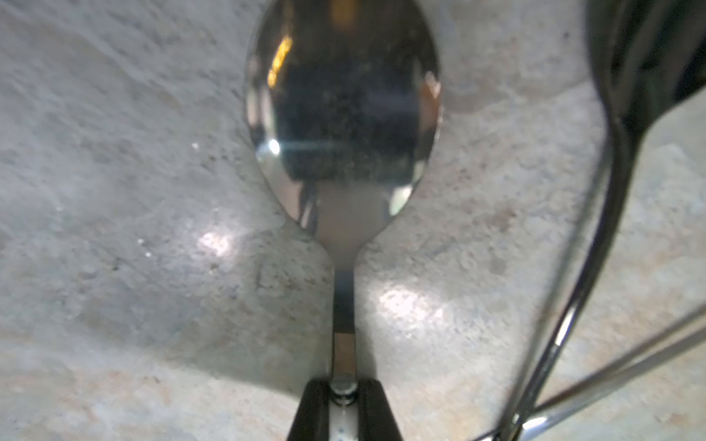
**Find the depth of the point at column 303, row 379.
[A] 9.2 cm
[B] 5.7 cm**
A

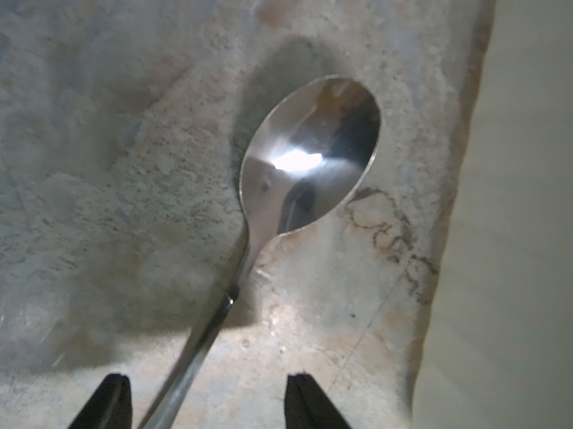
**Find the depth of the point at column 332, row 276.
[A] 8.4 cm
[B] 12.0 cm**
B

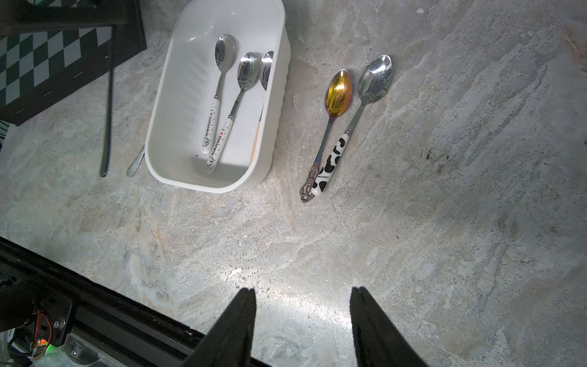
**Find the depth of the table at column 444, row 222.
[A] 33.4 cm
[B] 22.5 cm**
B

